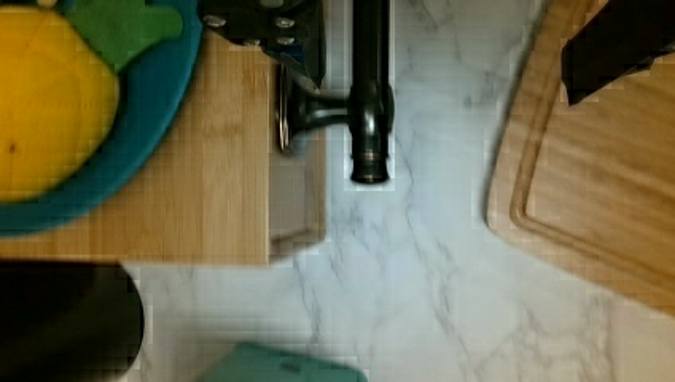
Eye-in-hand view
[INFO] camera range to the handle at (370, 88): 27.9 cm
[INFO] more remote of pixel (190, 23) and pixel (438, 126): pixel (438, 126)
[INFO] est. distance the handle at (370, 88) to pixel (144, 333): 28.4 cm
[INFO] depth reading for pixel (144, 333): 40.8 cm
[INFO] pixel (620, 284) camera distance: 32.8 cm
